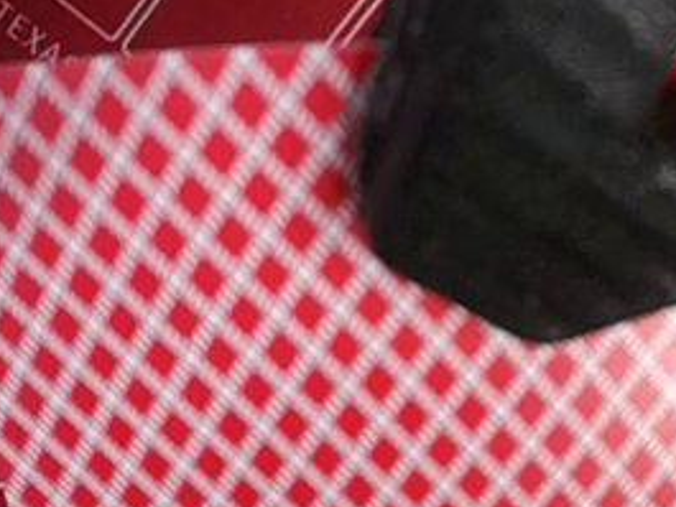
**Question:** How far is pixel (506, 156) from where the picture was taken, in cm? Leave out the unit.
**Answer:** 3.9

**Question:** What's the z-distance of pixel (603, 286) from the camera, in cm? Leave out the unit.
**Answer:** 4.4

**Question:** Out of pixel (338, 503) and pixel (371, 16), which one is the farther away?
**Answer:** pixel (371, 16)

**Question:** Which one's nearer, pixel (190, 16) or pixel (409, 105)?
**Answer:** pixel (409, 105)

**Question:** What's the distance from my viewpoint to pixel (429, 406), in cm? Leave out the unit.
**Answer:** 5.3

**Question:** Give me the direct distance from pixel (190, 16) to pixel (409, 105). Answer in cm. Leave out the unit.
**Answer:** 14.4

